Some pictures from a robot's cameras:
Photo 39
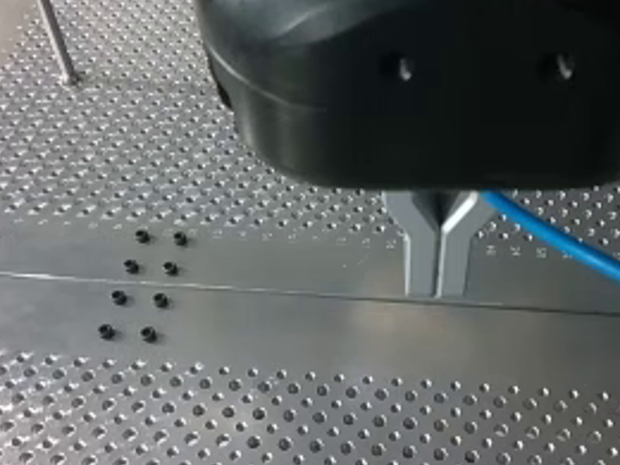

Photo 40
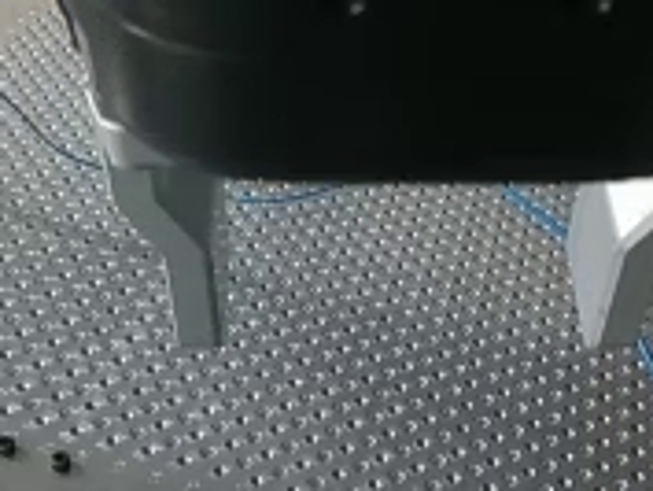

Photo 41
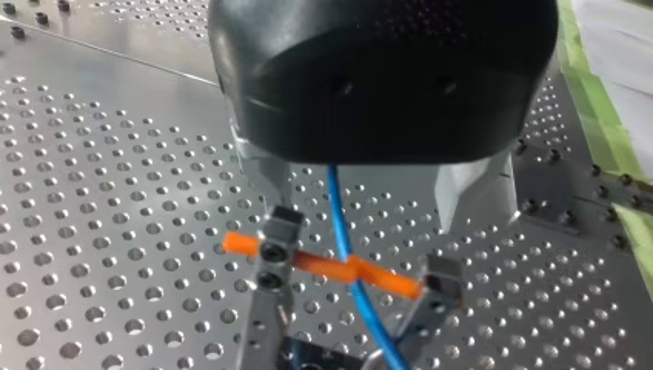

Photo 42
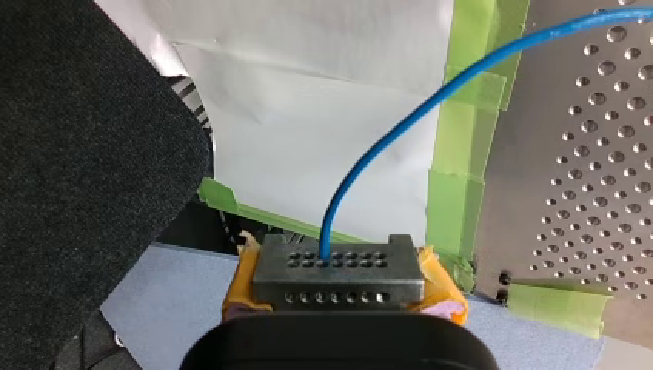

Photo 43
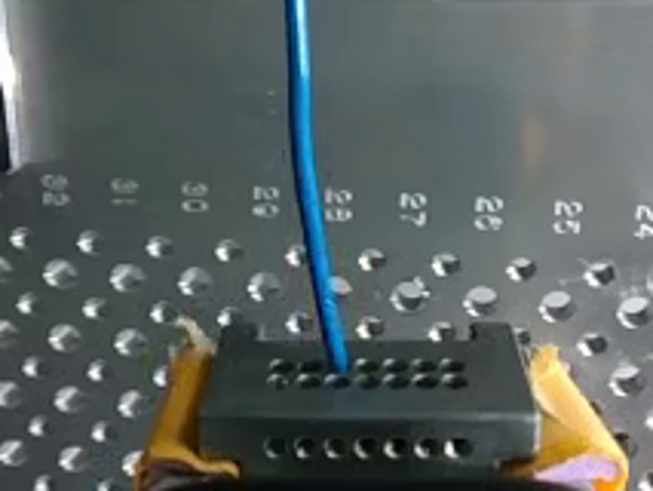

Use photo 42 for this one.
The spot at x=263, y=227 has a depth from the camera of 100 cm.
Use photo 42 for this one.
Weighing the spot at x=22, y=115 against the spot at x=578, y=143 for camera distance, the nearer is the spot at x=578, y=143.
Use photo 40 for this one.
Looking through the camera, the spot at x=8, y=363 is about 63 cm away.
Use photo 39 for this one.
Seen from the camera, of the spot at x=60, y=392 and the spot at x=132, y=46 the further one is the spot at x=132, y=46.
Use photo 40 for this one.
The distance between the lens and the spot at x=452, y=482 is 60 cm.
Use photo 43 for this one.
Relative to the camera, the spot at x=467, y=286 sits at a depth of 25 cm.
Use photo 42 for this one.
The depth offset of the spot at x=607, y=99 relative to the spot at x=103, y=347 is -47 cm.
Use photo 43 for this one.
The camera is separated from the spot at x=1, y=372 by 28 cm.
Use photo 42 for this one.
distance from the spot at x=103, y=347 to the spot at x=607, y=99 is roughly 76 cm
